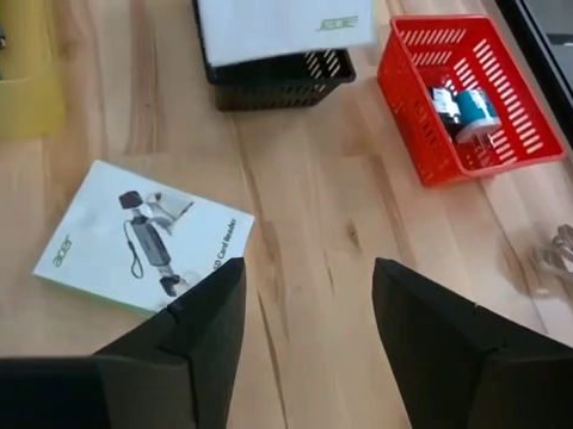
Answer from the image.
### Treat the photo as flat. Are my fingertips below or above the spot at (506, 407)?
above

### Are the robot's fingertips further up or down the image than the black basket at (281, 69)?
down

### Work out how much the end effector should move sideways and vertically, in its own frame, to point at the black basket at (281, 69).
1.0 centimeters left / 5.3 centimeters up

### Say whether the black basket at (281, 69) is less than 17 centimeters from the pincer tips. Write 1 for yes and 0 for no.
0

